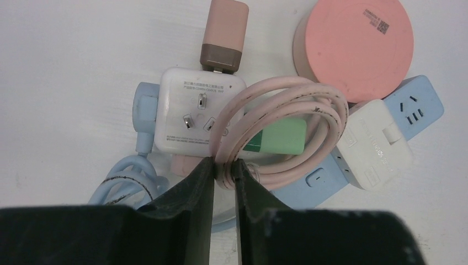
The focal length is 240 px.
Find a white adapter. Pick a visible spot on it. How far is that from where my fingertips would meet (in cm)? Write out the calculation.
Where the fingertips would meet: at (224, 162), depth ≈ 14.9 cm
White adapter: at (197, 92), depth ≈ 15.4 cm
Ahead = object depth − fingertip depth = 15.4 − 14.9 = 0.5 cm
Right of the fingertips ≈ -1.8 cm
Down from the fingertips ≈ -4.5 cm
Distance = √(ahead² + right² + down²) = √(0.5² + (-1.8)² + (-4.5)²) = 4.9 cm
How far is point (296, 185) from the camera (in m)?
0.196
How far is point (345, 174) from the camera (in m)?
0.196
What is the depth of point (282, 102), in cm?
12.5
